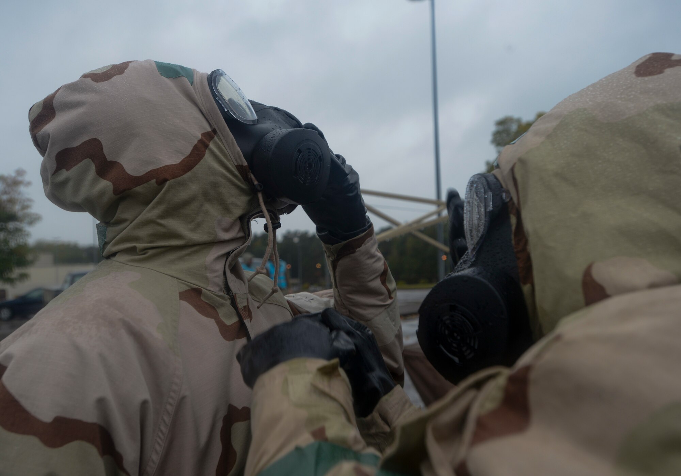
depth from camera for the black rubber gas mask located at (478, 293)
49.0 centimetres.

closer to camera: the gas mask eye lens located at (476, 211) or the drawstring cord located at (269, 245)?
The gas mask eye lens.

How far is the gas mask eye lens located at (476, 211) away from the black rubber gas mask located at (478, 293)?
8.0 centimetres.

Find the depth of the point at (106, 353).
55.3 centimetres.

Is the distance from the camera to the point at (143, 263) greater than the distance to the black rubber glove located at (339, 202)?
No.

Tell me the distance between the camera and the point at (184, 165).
65.3 centimetres.

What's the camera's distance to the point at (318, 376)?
47.3 centimetres.

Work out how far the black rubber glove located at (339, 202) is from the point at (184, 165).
24.3 centimetres.

